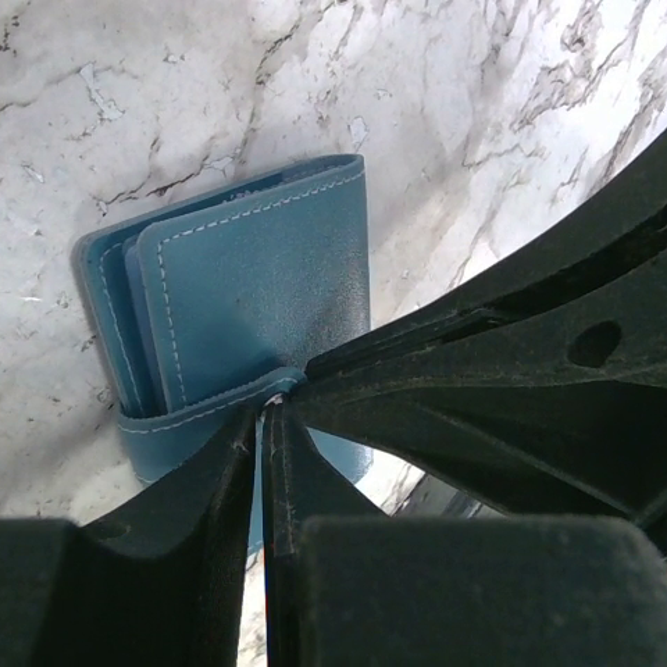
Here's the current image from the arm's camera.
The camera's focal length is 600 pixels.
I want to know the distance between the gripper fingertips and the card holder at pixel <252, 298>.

It measures 1.2 inches.

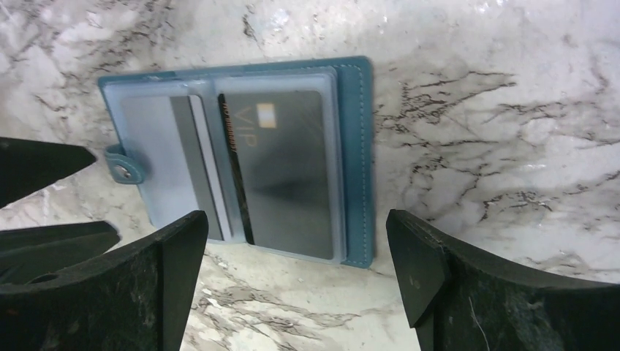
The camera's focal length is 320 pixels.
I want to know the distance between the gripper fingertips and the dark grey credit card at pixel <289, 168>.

It measures 0.9 inches.

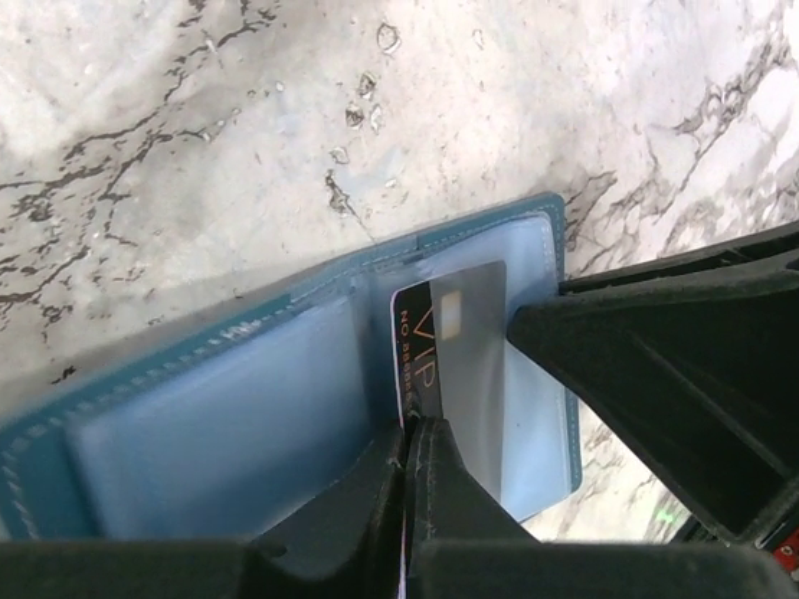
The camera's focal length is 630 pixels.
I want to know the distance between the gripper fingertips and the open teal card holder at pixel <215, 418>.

It measures 1.8 inches.

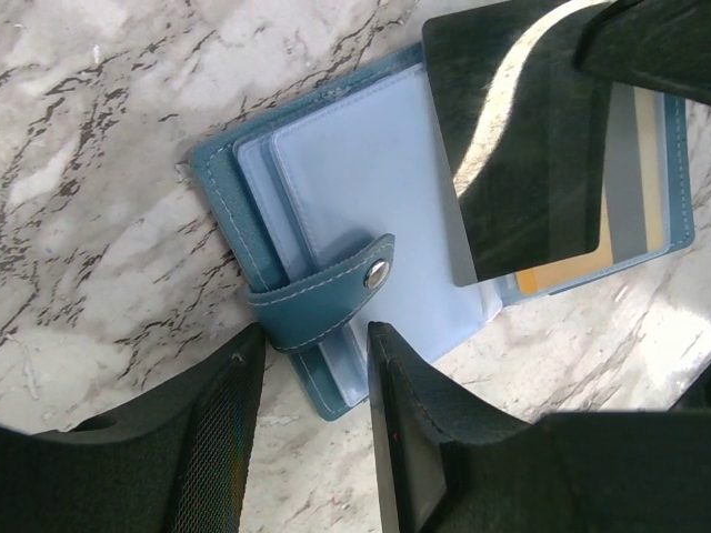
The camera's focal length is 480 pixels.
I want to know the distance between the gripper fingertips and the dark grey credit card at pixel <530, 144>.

It measures 3.4 inches.

